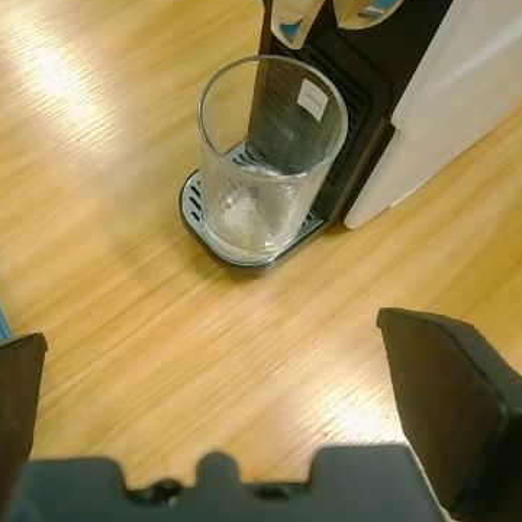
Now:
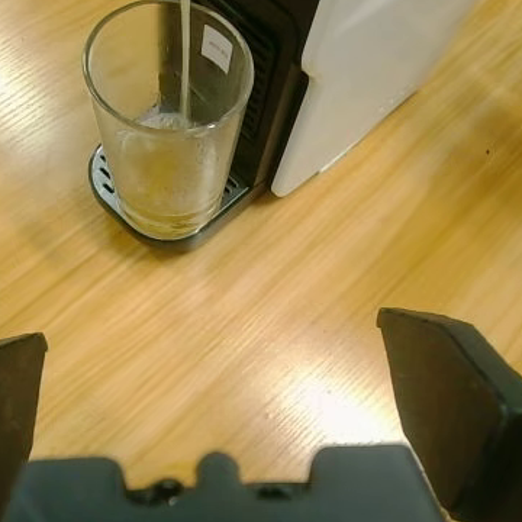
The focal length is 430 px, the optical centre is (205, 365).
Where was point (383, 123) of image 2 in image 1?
[455, 162]
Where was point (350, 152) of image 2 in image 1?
[421, 189]
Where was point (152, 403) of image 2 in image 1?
[221, 413]
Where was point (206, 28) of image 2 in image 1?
[305, 81]
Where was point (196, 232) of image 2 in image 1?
[271, 260]
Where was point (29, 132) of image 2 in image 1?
[127, 159]
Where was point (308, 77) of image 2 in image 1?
[395, 129]
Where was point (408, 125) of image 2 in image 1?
[480, 164]
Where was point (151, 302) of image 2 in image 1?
[225, 320]
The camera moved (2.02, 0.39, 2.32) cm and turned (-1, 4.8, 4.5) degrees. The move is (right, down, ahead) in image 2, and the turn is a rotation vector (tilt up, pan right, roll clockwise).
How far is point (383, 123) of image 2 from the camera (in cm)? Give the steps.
In image 1: (455, 162)
Lens distortion: small
With the camera's turn undone = (455, 162) rotated by (1, -4.8, -4.5) degrees = (395, 144)
Shift in y = 144 - 123 = 21 px
Pixels from centre = 144 - 365 = -221 px
Depth = (focal length · move down - pixels from centre · move ahead) / shift = (430 · 0.39 - (-221) · 2.32) / 21 = (167.7 - (-512.72)) / 21 = 680.42 / 21 = 32.4 cm
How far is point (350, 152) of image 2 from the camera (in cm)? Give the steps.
In image 1: (421, 189)
Lens distortion: small
With the camera's turn undone = (421, 189) rotated by (1, -4.8, -4.5) degrees = (365, 172)
Shift in y = 172 - 152 = 20 px
Pixels from centre = 172 - 365 = -193 px
Depth = (focal length · move down - pixels from centre · move ahead) / shift = (430 · 0.39 - (-193) · 2.32) / 20 = (167.7 - (-447.76)) / 20 = 615.46 / 20 = 30.8 cm
